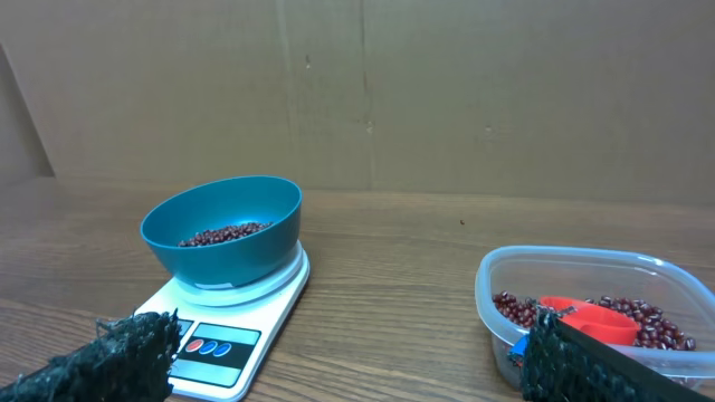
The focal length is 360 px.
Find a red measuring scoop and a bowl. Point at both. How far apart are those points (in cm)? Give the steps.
Red measuring scoop: at (604, 324), depth: about 26.9 cm
Bowl: at (237, 201), depth: about 46.3 cm
Difference in the image plane: about 34.9 cm
Depth difference = 46.3 - 26.9 = 19.4 cm
Straight-line distance = sqrt(difference in the image plane^2 + depth difference^2) = sqrt(34.9^2 + 19.4^2) = 39.9 cm
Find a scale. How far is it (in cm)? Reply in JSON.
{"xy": [231, 318], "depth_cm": 34.3}
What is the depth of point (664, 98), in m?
0.478
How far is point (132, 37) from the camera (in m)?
0.673
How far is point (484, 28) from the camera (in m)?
0.508
